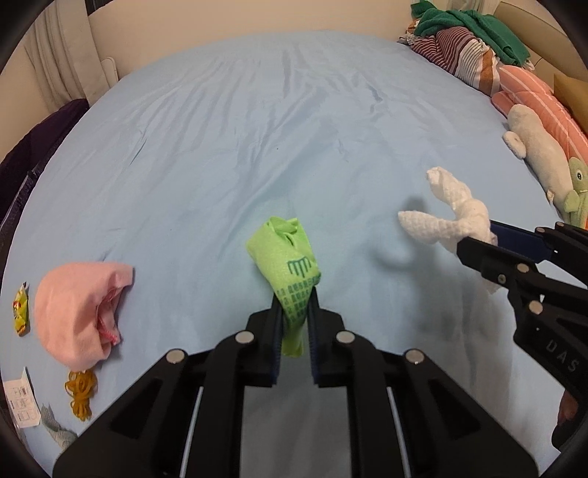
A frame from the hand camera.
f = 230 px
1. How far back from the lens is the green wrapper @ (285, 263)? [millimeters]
103
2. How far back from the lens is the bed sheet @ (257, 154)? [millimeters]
244
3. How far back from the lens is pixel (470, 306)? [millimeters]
158
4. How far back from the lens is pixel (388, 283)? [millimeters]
175
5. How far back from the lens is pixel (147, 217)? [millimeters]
209
